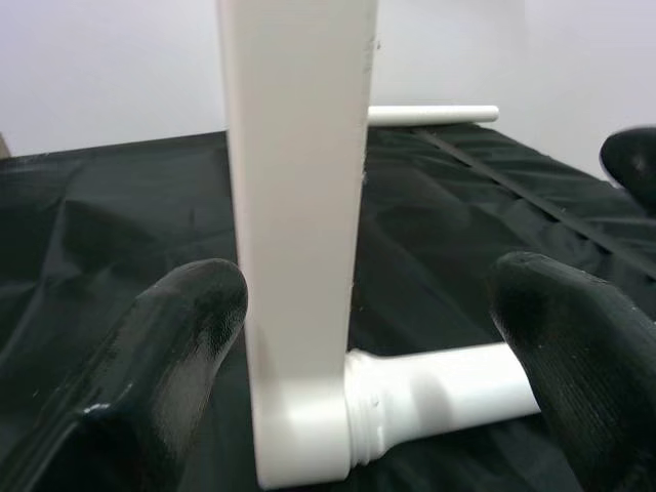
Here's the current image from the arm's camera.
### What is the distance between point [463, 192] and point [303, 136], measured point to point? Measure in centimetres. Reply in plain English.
That's roughly 35.7 cm.

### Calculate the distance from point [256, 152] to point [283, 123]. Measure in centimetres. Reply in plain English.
It comes to 1.1 cm.

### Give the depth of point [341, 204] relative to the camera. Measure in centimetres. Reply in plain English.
12.4 cm from the camera.

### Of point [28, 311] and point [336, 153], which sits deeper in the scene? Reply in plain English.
Looks like point [28, 311].

